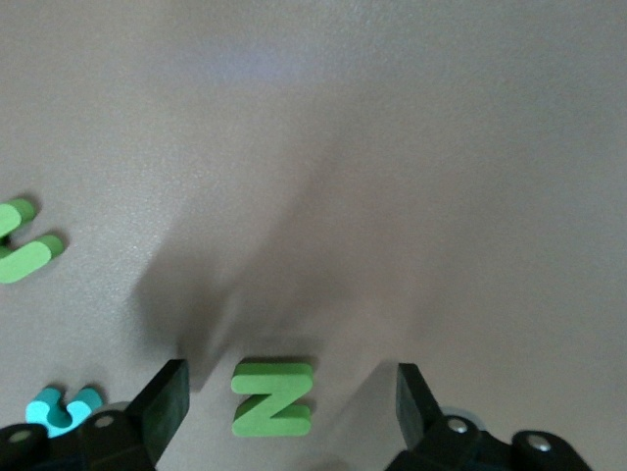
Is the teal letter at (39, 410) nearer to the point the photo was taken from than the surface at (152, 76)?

No

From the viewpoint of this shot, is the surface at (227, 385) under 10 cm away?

No

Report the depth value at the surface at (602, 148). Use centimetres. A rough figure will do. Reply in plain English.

Along the camera's viewing axis, the surface at (602, 148) is 14 cm out.

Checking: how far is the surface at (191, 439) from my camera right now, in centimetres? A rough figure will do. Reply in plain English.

Looking through the camera, the surface at (191, 439) is about 16 cm away.

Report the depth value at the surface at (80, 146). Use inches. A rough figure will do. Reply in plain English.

Measured from the camera, the surface at (80, 146) is 5 in away.

